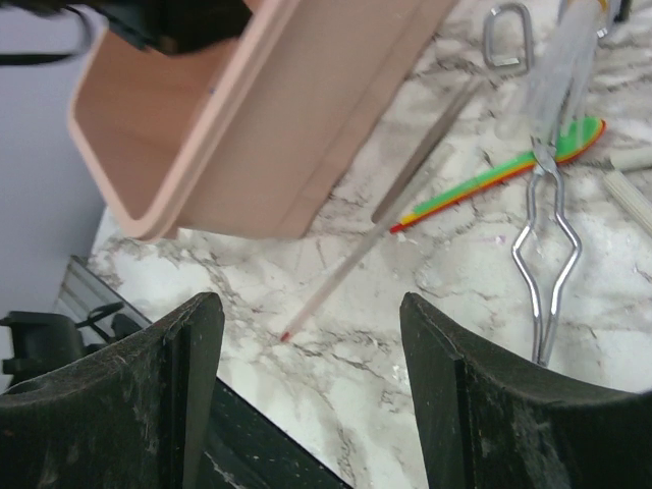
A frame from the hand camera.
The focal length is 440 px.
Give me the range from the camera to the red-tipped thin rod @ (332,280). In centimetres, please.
Looks like 34.9 centimetres.
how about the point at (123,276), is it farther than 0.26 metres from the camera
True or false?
True
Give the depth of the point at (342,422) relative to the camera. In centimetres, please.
31.9 centimetres from the camera.
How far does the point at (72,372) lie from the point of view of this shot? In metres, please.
It's 0.084 metres away.
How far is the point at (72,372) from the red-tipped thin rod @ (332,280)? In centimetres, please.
Somewhere around 27.1 centimetres.
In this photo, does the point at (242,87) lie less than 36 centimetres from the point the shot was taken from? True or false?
True
